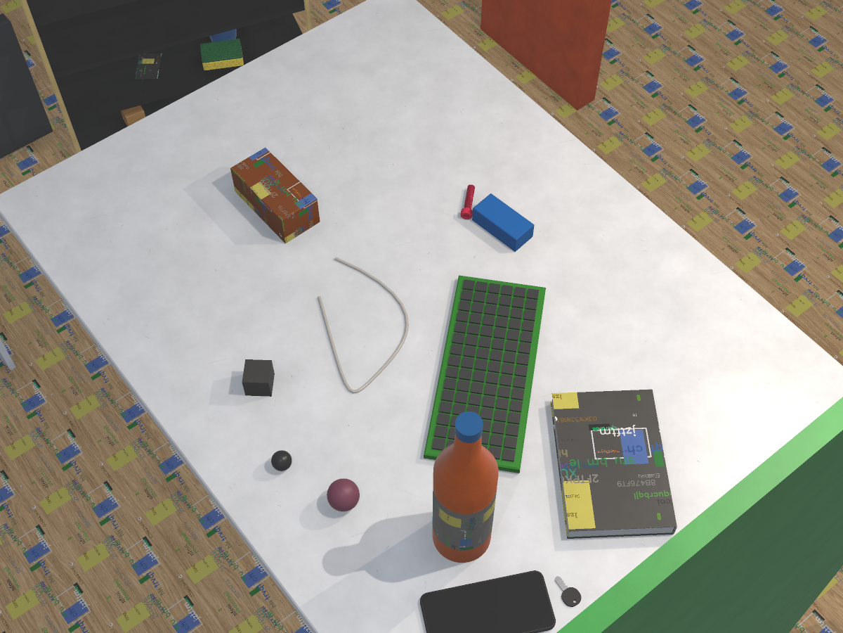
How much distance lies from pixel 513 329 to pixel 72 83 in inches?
60.69

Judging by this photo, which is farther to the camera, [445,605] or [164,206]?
[164,206]

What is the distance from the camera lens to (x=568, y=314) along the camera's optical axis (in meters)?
1.68

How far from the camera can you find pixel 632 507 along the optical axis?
148.6 centimetres

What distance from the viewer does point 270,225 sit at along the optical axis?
5.783 ft

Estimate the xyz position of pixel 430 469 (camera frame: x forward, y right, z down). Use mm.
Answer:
(1544, 13, 205)

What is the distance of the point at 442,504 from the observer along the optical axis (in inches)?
53.16

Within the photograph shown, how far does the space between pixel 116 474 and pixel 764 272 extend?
1.58 m

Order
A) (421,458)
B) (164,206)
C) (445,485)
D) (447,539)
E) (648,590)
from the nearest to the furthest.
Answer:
(648,590)
(445,485)
(447,539)
(421,458)
(164,206)

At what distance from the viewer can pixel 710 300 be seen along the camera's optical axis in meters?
1.70

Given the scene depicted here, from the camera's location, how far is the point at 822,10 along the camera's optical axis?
3.30 m

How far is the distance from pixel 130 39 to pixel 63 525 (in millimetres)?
1080

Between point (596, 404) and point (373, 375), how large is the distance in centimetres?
31.3

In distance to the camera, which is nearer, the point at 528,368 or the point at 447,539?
the point at 447,539

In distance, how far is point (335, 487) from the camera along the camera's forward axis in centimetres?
148.5

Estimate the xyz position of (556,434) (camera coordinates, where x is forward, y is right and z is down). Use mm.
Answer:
(1567, 183, 160)

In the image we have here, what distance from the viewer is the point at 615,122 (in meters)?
3.06
